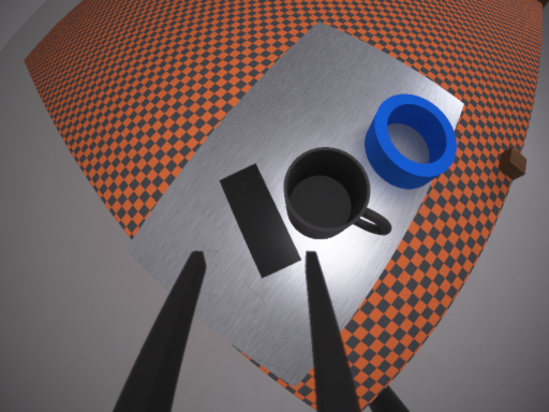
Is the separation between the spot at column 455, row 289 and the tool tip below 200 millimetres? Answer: No
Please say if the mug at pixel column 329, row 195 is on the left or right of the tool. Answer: Right
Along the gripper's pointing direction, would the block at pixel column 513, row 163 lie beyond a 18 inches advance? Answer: No
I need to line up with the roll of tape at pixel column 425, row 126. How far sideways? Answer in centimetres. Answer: 19.4 centimetres to the right
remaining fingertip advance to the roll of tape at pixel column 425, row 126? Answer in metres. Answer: 0.234 metres
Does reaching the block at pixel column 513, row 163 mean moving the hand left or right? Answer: Right
